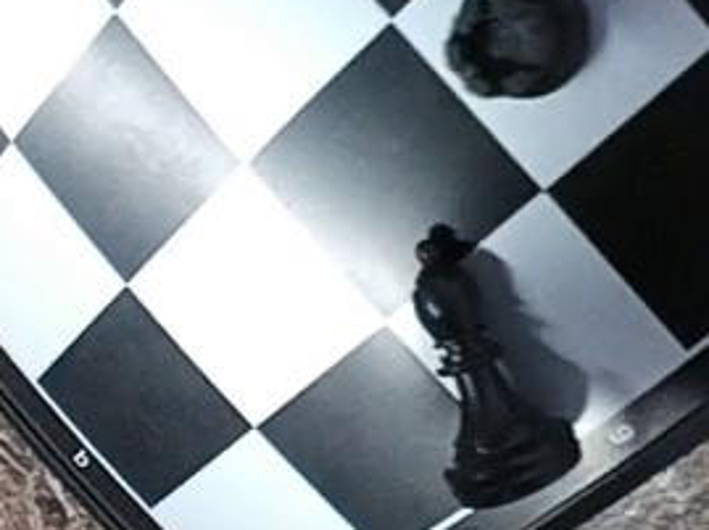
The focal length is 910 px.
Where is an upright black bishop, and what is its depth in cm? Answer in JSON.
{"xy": [499, 391], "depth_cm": 12.5}
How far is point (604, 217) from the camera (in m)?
0.124
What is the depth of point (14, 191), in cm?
14.1
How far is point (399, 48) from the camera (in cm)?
12.4
